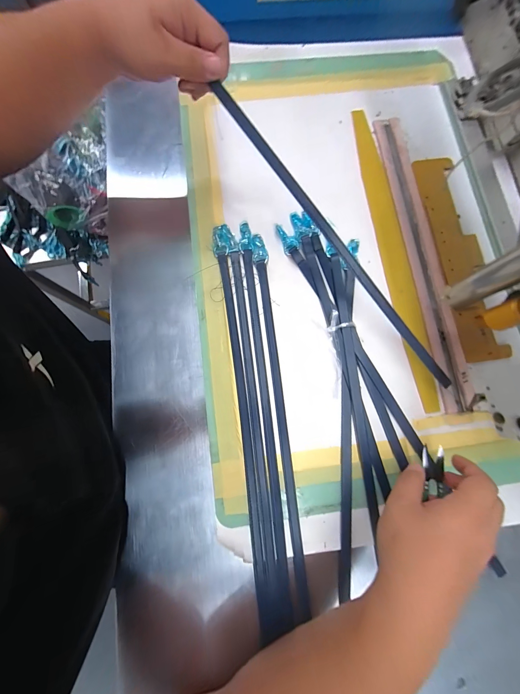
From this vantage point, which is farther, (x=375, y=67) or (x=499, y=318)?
(x=375, y=67)

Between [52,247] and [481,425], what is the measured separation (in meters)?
0.929

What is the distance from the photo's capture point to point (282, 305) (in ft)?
1.194

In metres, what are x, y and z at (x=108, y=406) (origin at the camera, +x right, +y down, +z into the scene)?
(-0.194, 0.076, 0.332)

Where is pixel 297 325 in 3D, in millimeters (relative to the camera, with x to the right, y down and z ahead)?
(52, -30, 355)

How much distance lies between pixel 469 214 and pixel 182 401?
503mm

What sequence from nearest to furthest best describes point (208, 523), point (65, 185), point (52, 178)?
1. point (208, 523)
2. point (52, 178)
3. point (65, 185)

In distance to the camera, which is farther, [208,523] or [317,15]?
[317,15]

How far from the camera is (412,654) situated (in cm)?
19.8

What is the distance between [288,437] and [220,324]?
174 millimetres

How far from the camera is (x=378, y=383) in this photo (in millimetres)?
344

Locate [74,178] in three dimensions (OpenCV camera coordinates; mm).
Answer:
(-431, -392, 602)

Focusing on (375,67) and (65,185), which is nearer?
(375,67)

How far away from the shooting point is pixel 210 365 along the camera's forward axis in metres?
0.349

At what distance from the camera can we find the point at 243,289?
367 mm

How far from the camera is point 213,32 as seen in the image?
255mm

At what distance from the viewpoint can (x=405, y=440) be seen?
1.088ft

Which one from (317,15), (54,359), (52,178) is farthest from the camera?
(317,15)

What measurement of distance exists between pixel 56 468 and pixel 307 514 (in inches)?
10.60

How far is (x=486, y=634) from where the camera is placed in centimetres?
30.0

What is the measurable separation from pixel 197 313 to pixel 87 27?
0.292 m

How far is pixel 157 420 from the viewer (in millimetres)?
334

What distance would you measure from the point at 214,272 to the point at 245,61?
401 millimetres
